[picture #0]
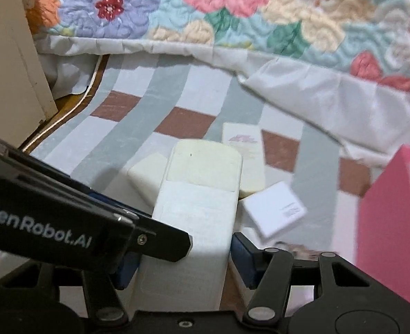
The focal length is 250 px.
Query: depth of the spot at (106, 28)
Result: 0.356 metres.
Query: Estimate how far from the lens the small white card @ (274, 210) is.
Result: The depth is 0.250 metres.
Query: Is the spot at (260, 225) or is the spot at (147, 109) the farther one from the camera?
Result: The spot at (147, 109) lies farther out.
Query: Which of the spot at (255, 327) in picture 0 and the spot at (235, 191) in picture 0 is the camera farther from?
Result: It's the spot at (235, 191) in picture 0.
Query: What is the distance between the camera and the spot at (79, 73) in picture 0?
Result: Its depth is about 0.440 metres.
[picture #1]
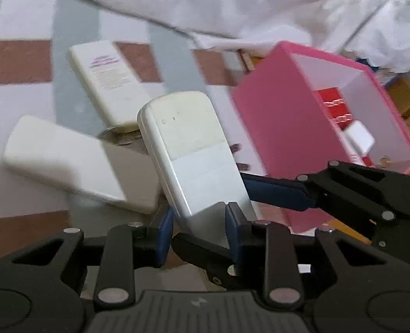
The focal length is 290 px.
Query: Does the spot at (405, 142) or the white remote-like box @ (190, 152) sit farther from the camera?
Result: The spot at (405, 142) is the farther one.
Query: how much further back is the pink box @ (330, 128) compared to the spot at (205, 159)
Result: Roughly 0.110 metres farther from the camera.
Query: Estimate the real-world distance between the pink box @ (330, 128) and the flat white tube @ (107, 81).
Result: Around 0.231 metres, point to point.
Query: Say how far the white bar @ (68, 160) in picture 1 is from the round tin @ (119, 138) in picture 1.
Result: Approximately 0.063 metres.
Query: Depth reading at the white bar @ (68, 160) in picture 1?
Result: It's about 0.226 metres away.
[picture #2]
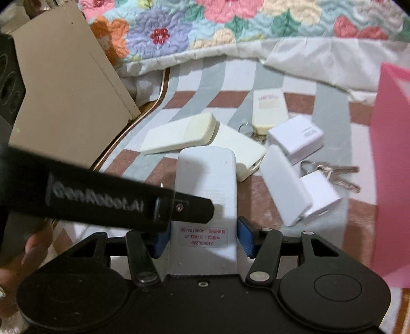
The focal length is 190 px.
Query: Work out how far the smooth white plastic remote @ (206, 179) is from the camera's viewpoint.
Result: Estimated at 0.150 metres.
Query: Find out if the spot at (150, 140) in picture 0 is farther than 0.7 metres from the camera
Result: no
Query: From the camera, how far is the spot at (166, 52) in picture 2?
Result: 0.376 metres from the camera.
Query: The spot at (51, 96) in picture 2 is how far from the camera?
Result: Somewhere near 0.271 metres.
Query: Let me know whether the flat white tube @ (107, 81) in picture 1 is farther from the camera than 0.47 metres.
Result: no
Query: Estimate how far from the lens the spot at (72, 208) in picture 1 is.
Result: Close to 0.227 metres.
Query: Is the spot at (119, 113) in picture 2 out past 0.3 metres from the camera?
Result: yes
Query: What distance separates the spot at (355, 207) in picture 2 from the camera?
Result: The spot at (355, 207) in picture 2 sits about 0.148 metres away.
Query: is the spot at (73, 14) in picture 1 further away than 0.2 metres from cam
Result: yes
